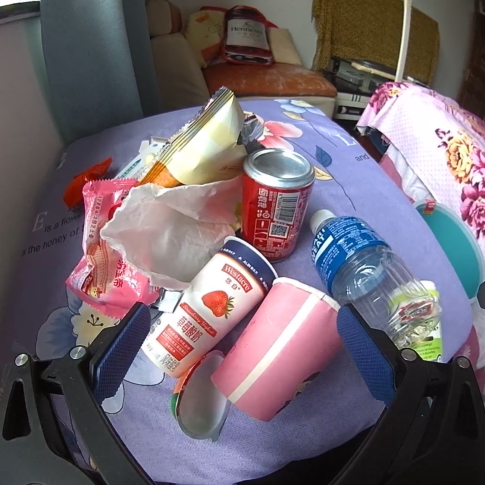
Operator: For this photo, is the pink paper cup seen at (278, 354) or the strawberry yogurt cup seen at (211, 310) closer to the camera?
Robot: the pink paper cup
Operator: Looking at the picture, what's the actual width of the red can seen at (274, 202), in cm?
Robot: 5.2 cm
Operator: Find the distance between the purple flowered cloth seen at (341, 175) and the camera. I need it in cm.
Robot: 30.8 cm
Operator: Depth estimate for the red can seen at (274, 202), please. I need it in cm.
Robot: 16.6 cm
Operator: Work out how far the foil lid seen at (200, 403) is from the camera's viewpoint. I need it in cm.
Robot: 13.2 cm
